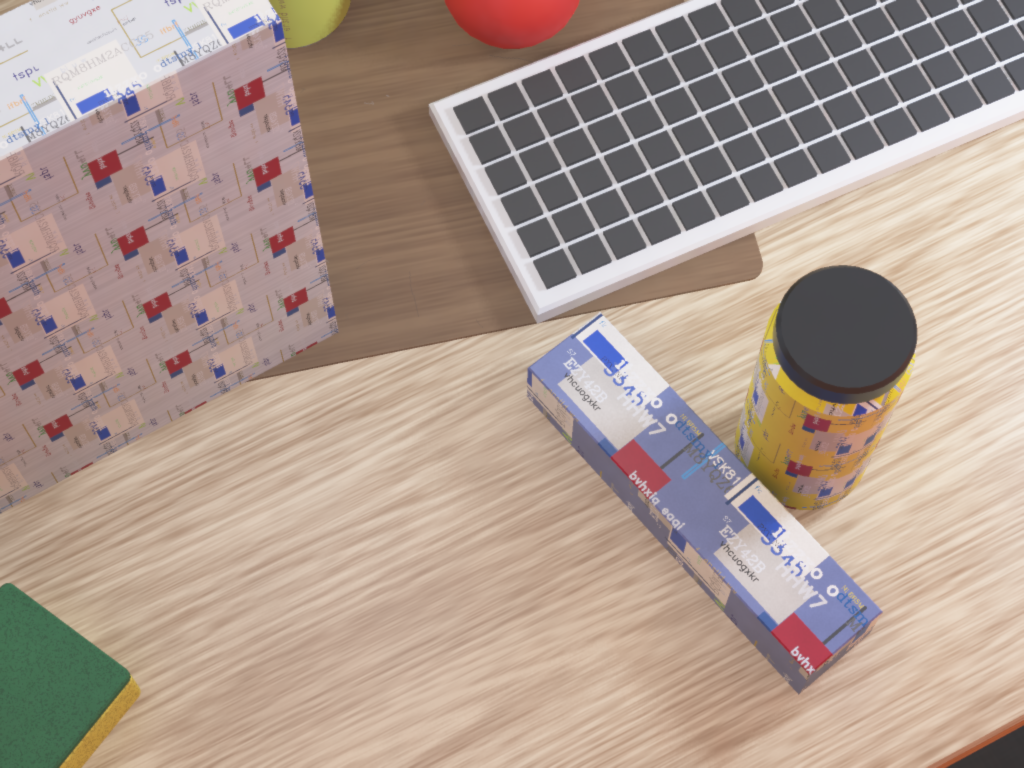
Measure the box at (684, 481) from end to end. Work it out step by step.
Actual span ≈ 19.4 cm
Opposite edges: (558, 344), (843, 655)
Apparent span = sqrt((843 - 558)^2 + (655 - 344)^2) = 422 px
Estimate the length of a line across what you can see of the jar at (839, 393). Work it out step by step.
Actual span ≈ 6.1 cm
Opposite edges: (758, 355), (889, 417)
Apparent span = sqrt((889 - 758)^2 + (417 - 355)^2) = 145 px
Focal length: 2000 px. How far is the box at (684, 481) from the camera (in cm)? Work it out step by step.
Depth = focal length * actual span / apparent span = 2000 * 19.4 / 422 = 91.9 cm
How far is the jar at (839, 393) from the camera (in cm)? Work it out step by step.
Depth = focal length * actual span / apparent span = 2000 * 6.1 / 145 = 84.1 cm
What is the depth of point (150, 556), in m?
0.938
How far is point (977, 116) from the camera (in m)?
1.014
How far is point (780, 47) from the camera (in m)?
1.026
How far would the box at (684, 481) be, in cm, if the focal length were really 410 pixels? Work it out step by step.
Depth = focal length * actual span / apparent span = 410 * 19.4 / 422 = 18.8 cm
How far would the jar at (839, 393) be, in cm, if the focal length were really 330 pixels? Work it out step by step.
Depth = focal length * actual span / apparent span = 330 * 6.1 / 145 = 13.9 cm
